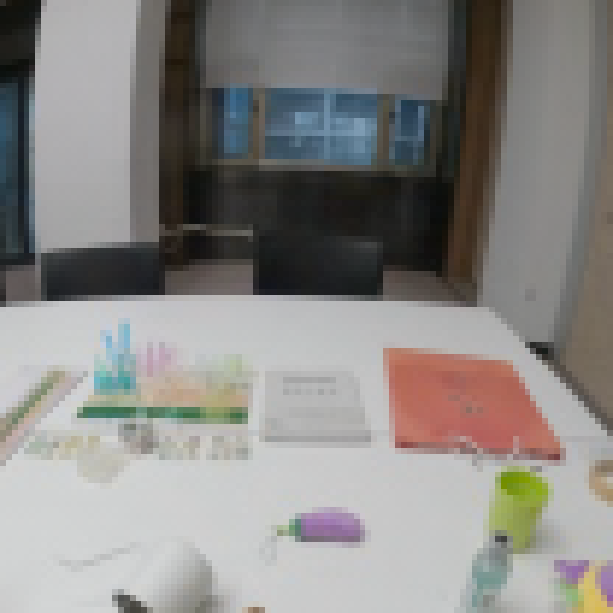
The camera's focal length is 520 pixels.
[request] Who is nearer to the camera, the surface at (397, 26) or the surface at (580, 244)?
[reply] the surface at (580, 244)
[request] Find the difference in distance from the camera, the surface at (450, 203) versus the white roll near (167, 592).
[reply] 14.7 feet
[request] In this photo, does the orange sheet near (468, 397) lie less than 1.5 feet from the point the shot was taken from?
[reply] no
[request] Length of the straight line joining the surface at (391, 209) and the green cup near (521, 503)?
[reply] 15.4 feet
